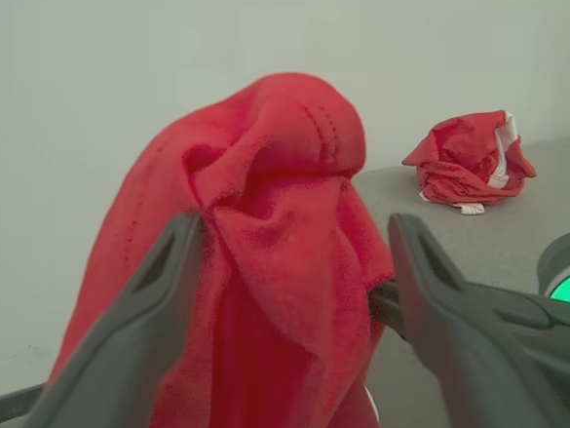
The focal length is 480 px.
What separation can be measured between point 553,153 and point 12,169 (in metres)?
0.806

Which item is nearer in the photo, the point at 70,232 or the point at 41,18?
the point at 41,18

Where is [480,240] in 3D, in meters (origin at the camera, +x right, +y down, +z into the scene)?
(0.219, 0.030, 0.537)

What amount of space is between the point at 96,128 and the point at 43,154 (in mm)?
62

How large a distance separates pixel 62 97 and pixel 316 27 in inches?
12.57

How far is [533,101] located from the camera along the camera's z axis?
0.946 m

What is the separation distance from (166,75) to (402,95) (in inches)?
15.18

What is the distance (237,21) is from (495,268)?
40.1 cm

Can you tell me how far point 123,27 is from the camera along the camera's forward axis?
19.73 inches

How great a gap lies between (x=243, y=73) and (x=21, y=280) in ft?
1.203

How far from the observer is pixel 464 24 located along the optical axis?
0.738 m

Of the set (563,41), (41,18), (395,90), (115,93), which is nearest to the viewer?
(41,18)

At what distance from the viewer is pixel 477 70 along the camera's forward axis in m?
0.808

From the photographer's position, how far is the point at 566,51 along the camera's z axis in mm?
920

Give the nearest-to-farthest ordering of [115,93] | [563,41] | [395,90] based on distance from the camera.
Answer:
[115,93] → [395,90] → [563,41]

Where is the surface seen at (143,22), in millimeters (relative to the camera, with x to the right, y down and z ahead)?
(-153, -206, 509)

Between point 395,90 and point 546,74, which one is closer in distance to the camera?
point 395,90

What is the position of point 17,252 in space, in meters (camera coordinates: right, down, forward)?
(-0.311, 0.044, 0.575)

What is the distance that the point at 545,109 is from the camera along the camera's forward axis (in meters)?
0.980

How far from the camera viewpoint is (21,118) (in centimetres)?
50.2

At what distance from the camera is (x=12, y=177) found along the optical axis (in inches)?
20.82

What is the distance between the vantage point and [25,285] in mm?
603

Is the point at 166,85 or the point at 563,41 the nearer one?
the point at 166,85
